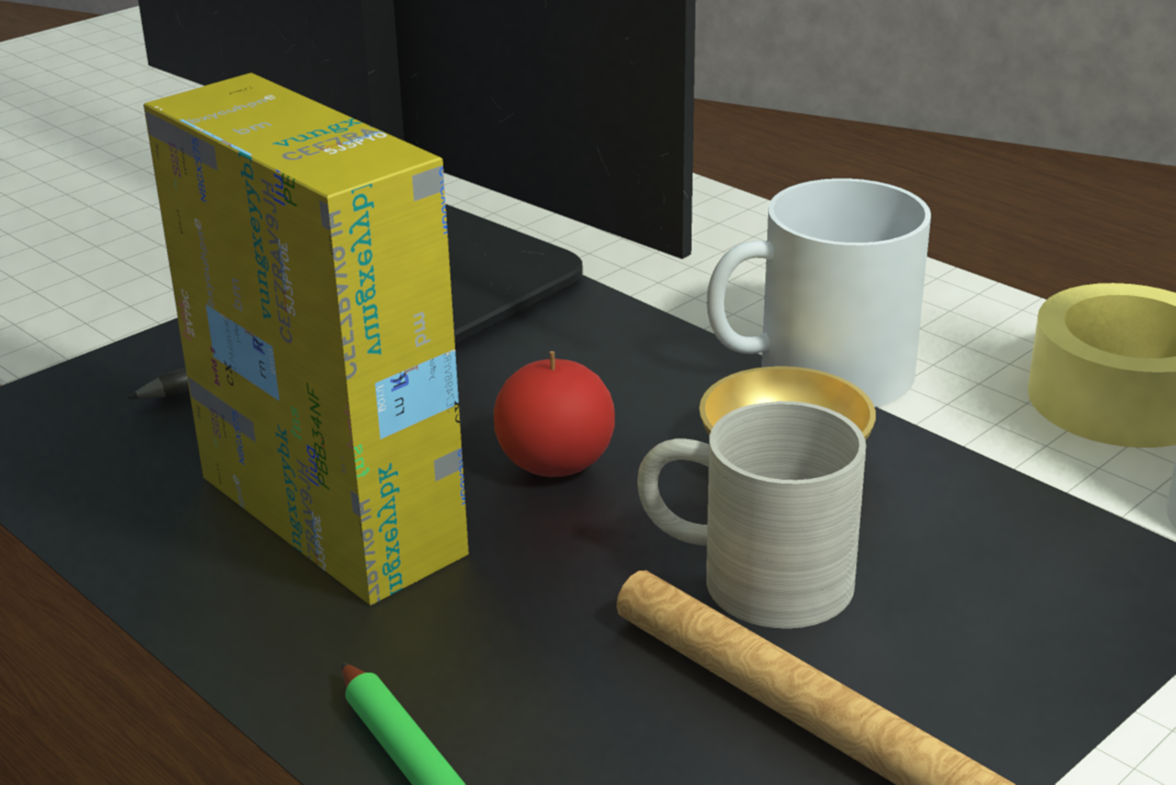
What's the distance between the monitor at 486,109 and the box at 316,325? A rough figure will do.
around 288 millimeters
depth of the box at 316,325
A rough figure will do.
around 738 millimeters
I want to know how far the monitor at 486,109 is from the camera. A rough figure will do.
around 984 millimeters
